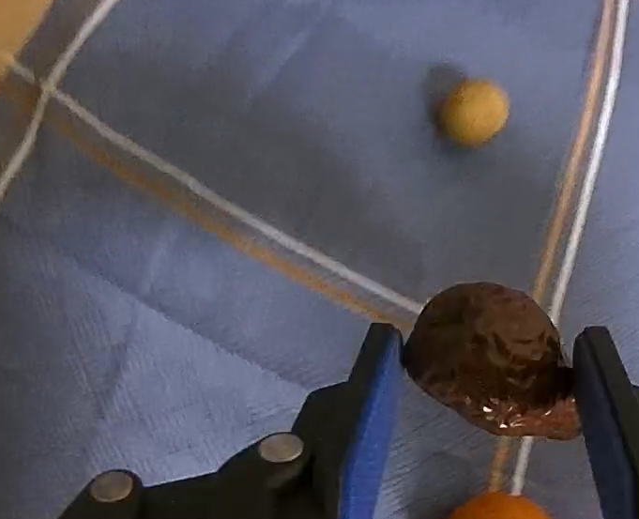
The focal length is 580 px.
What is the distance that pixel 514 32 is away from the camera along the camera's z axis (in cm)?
22.9

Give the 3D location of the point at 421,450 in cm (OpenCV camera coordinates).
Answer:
(3.1, 6.5, 18.4)

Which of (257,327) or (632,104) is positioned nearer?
(257,327)

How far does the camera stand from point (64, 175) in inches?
6.72

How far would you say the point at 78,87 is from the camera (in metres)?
0.176

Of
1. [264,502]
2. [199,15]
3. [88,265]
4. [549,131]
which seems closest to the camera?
[264,502]

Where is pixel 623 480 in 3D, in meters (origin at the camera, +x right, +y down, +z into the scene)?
(0.039, 0.032, 0.067)

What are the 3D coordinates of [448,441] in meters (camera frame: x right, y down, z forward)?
(0.041, 0.063, 0.187)

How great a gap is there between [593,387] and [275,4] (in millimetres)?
175

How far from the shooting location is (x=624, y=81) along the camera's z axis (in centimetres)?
24.2

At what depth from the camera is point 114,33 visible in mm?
182

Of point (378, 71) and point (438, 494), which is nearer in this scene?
point (438, 494)

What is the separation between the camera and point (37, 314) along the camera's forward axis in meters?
0.161

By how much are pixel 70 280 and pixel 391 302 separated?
0.344 ft

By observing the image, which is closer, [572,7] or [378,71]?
[378,71]

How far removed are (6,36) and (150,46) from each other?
0.056 metres

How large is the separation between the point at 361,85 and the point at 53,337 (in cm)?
13.8

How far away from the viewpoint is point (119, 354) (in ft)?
0.545

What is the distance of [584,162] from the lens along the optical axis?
225mm

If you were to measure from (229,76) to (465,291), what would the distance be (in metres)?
0.120

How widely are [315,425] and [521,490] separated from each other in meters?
0.137

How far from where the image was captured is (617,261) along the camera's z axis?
0.221 metres

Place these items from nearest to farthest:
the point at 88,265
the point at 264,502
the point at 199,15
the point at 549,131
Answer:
1. the point at 264,502
2. the point at 88,265
3. the point at 199,15
4. the point at 549,131
